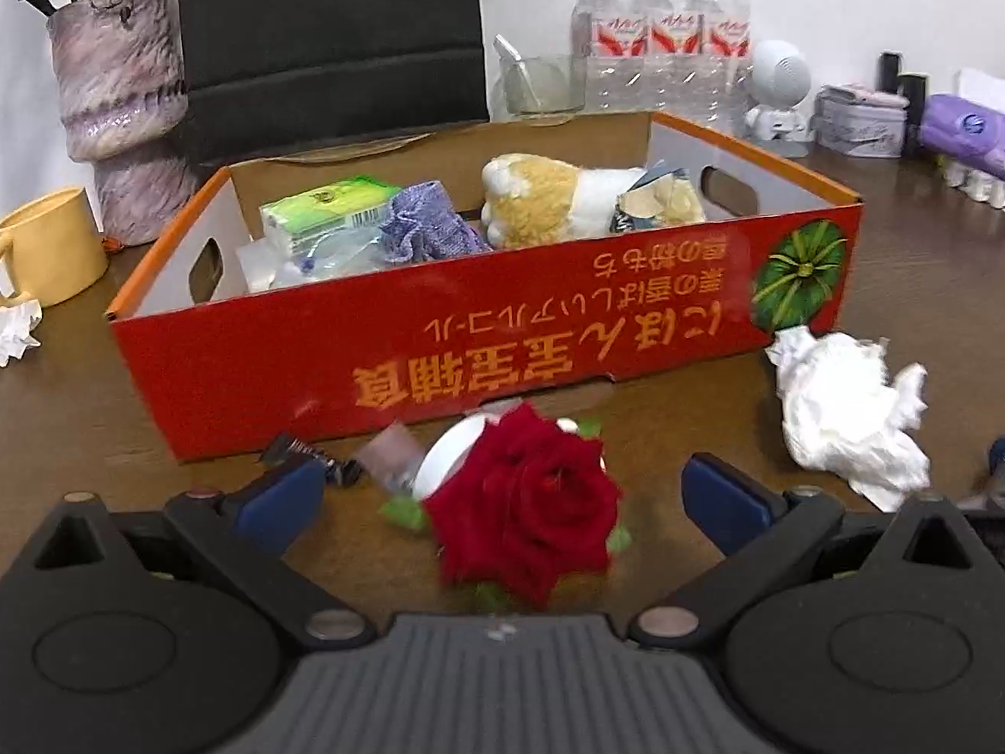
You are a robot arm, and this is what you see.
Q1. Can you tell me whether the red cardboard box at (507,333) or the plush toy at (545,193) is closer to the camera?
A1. The red cardboard box

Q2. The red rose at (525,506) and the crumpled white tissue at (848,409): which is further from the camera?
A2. The crumpled white tissue

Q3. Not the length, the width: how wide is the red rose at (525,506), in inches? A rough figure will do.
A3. 2 in

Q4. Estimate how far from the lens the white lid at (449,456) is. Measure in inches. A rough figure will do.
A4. 6 in

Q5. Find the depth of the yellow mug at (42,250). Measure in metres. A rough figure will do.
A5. 0.34 m

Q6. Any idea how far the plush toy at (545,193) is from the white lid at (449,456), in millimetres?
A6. 198 mm

